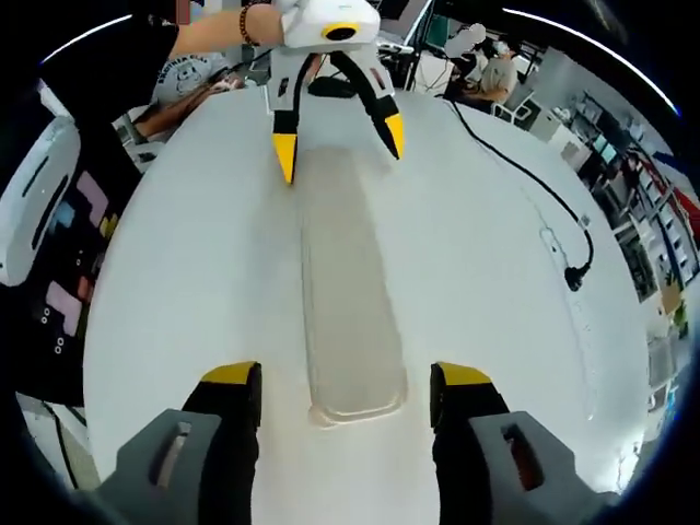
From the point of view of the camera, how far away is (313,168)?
240 mm

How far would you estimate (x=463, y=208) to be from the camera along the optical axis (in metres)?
0.240

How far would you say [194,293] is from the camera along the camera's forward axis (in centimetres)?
15.6

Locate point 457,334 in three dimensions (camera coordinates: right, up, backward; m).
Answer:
(0.089, -0.058, -0.164)

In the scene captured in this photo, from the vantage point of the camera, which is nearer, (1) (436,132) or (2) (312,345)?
(2) (312,345)

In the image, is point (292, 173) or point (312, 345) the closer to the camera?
point (312, 345)

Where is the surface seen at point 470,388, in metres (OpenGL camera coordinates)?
(0.049, -0.050, -0.072)

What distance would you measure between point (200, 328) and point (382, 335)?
13.6 cm

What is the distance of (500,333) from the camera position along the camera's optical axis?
0.168 m

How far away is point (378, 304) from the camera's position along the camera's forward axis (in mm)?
170

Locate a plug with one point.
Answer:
(569, 279)

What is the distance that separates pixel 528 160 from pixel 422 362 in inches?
21.13

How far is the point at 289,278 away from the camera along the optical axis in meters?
0.174

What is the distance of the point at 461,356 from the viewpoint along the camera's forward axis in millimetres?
155

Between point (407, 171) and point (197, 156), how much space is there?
0.920ft

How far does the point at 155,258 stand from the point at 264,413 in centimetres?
17.1

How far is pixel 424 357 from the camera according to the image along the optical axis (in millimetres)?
154
